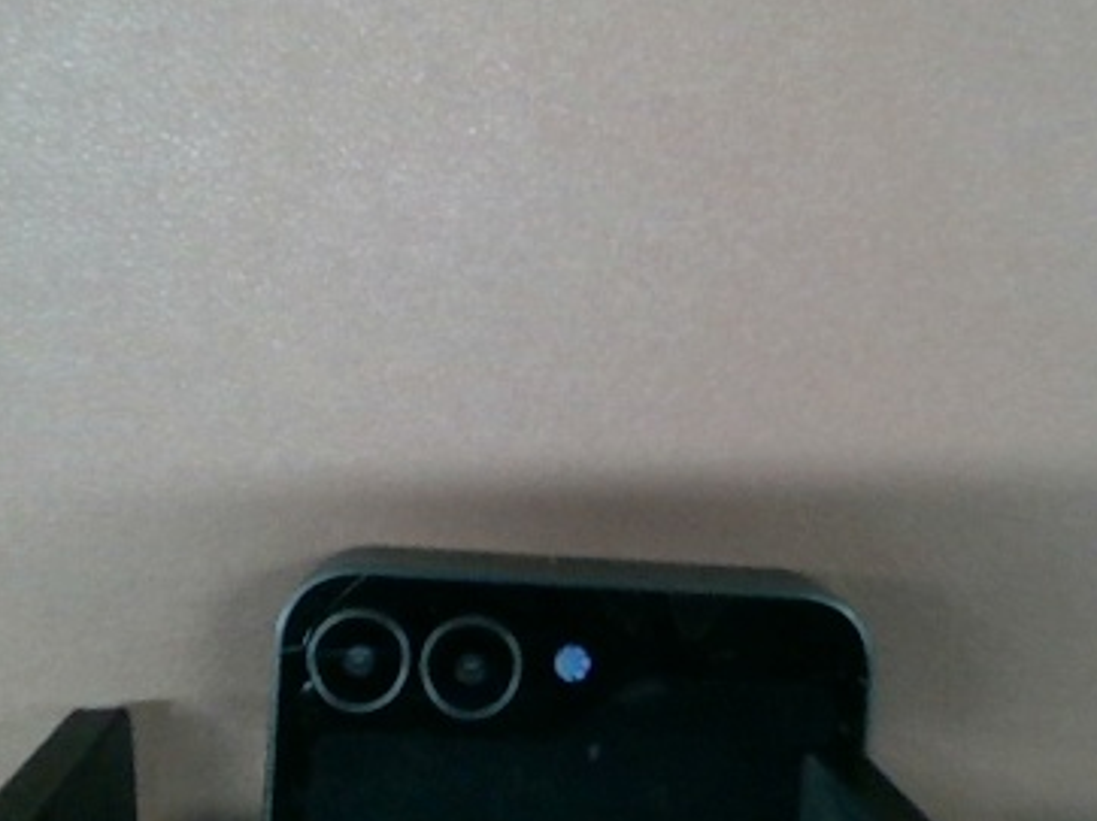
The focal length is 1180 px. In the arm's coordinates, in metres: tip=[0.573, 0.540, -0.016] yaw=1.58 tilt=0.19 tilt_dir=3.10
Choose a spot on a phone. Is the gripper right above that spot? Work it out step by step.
Phone: pixel (534, 761)
Where the gripper would land: (488, 746)
Offset right in the picture ≈ 0.006 m
Offset up in the picture ≈ 0.006 m
Picture right, in the arm's axes = (cos(yaw), sin(yaw)) = (cos(1.58), sin(1.58)) = (-0.009, 1.000)
Picture up, in the arm's axes = (-sin(yaw), cos(yaw)) = (-1.000, -0.009)
Move = offset right × picture right + offset up × picture up = 0.006 × (-0.009, 1.000) + 0.006 × (-1.000, -0.009) = (-0.006, 0.006) m
Target = tip + move = (0.573, 0.540) + (-0.006, 0.006) = (0.567, 0.546) m
Distance to move = √((-0.006)² + 0.006²) = 0.008 m
Lined up (within 0.02 m)? 0.008 < 0.02, so yes
